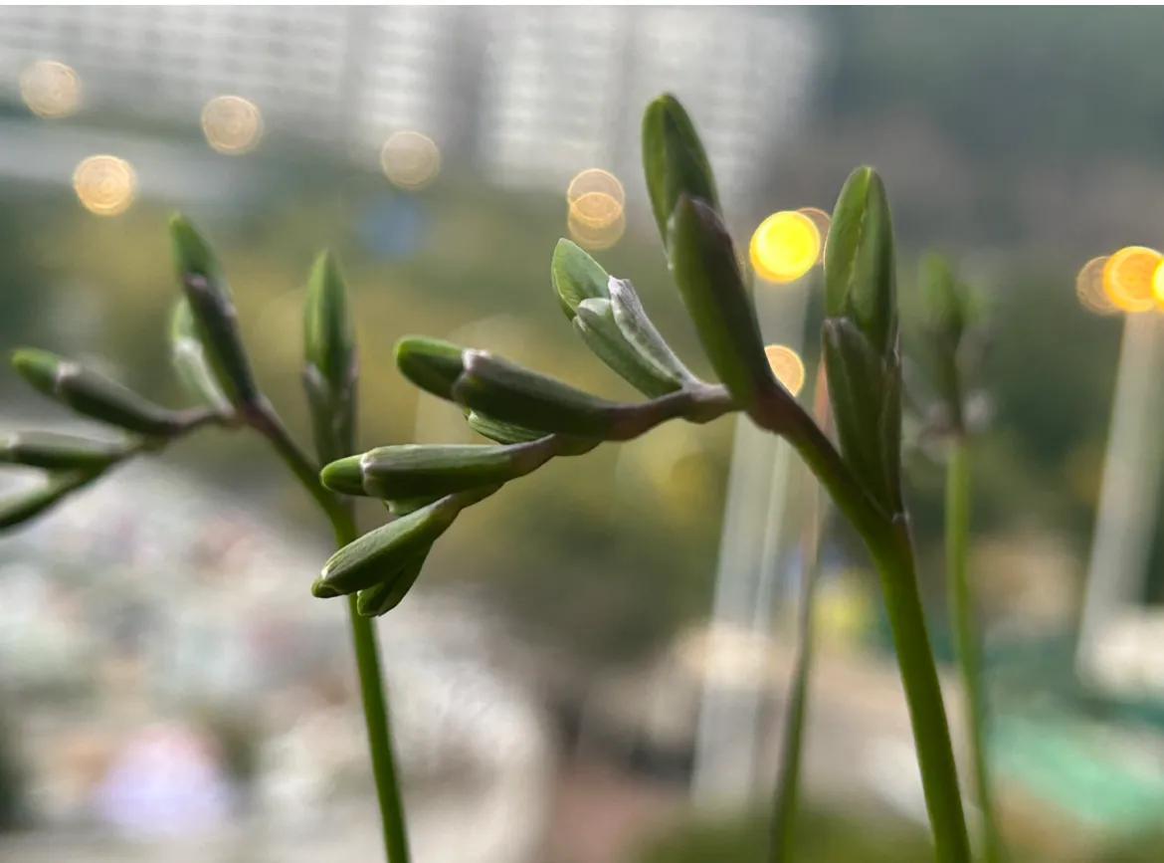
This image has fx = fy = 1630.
- the cluster of flower buds located at (565,408) len: 5.8 centimetres.
- longest extent of the closed flower bud located at (864,335): 2.9 centimetres.
- estimated width of the closed flower bud located at (864,335): 0.6 centimetres.
- point-to-point distance the closed flower bud located at (864,335)–the green stem located at (358,637): 6.8 centimetres.
